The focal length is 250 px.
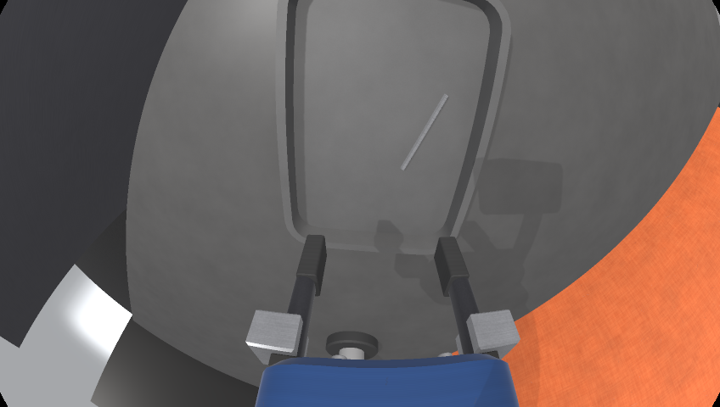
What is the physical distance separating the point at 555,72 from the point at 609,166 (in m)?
0.149

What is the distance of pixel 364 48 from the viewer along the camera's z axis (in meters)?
0.159

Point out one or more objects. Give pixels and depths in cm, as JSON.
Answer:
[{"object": "tray", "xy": [378, 111], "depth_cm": 18.5}]

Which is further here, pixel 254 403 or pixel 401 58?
pixel 254 403

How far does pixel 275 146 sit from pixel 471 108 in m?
0.167

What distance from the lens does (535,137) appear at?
0.189 metres

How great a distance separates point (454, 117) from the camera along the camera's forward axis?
184mm

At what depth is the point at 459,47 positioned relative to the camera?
0.503ft

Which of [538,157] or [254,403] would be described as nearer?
[538,157]

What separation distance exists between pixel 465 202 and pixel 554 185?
0.120 m

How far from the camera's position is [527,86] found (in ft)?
0.541

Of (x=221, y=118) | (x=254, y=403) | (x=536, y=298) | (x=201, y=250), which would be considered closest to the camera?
(x=221, y=118)

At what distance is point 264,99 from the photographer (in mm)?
184

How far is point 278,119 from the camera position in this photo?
0.558 feet

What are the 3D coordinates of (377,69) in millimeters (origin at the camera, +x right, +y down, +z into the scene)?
(13, -99, 167)

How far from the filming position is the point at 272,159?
0.702ft

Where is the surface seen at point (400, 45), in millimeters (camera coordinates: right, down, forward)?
(29, -114, 156)

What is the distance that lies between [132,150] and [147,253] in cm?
54.4
